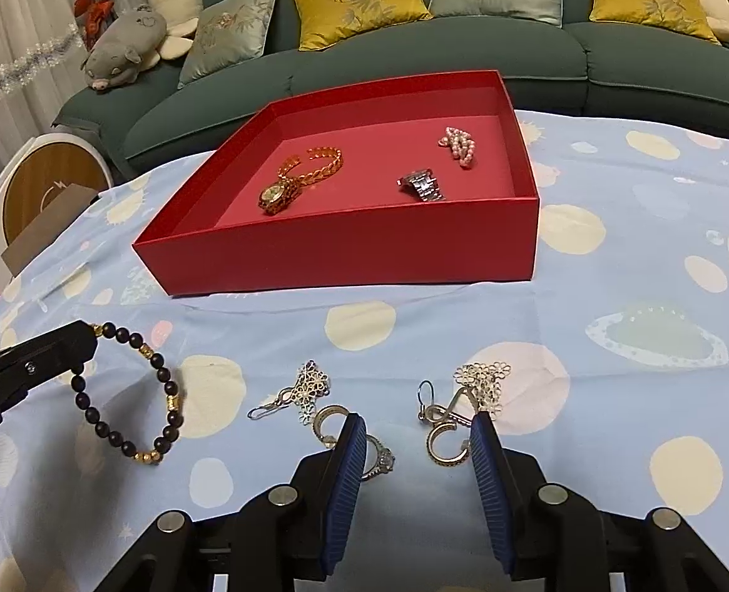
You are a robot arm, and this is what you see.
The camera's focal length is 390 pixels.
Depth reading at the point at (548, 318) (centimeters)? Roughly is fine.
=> The camera is 16 cm from the point at (548, 318).
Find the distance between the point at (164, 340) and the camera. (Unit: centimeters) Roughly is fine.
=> The depth is 22 cm.
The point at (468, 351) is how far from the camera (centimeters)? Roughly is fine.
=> About 16 cm from the camera.
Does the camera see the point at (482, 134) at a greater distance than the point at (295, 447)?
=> Yes
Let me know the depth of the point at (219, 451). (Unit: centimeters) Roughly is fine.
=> About 16 cm from the camera.
